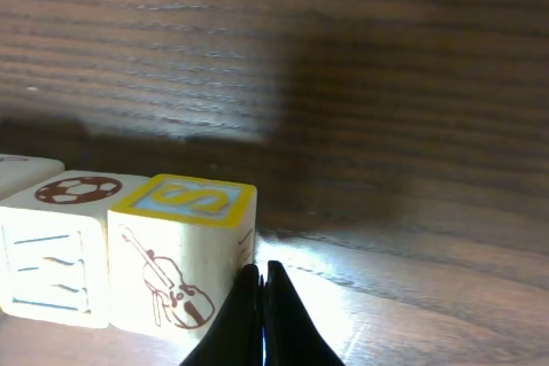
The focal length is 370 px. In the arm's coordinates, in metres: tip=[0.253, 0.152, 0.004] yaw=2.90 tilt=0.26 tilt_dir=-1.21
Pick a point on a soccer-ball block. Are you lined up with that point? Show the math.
Soccer-ball block: pixel (53, 252)
Going straight down, the gripper lands at: (264, 262)
Error right in the picture ≈ -0.047 m
Error up in the picture ≈ 0.013 m
Picture right, in the arm's axes = (cos(yaw), sin(yaw)) = (cos(2.90), sin(2.90)) = (-0.971, 0.239)
Picture up, in the arm's axes = (-sin(yaw), cos(yaw)) = (-0.239, -0.971)
Move = error right · picture right + error up · picture up = -0.047 · (-0.971, 0.239) + 0.013 · (-0.239, -0.971) = (0.043, -0.024) m
Target = tip + move = (0.253, 0.152) + (0.043, -0.024) = (0.296, 0.128) m
Distance to move = √(0.043² + (-0.024)²) = 0.049 m
Lined up (within 0.02 m)? 0.049 ≥ 0.02, so no
